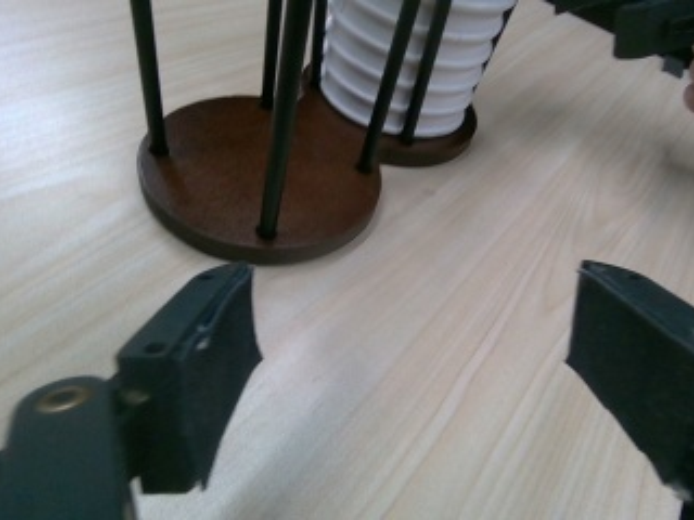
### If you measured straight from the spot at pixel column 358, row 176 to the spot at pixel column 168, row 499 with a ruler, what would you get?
about 149 millimetres

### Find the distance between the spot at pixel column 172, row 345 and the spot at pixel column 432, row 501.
about 112 millimetres

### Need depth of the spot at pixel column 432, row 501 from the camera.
about 145 millimetres

